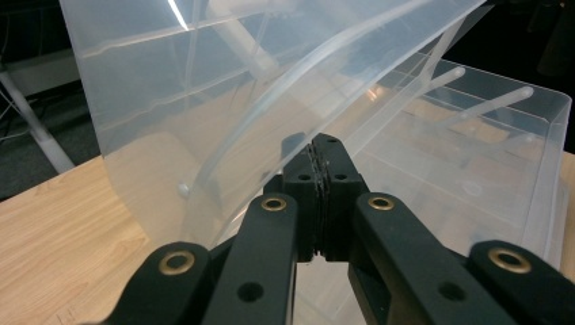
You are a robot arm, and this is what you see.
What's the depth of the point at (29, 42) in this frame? 1.46 metres
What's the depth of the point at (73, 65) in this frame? 1.43 metres
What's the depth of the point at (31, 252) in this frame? 0.32 metres
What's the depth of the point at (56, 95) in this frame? 1.73 metres
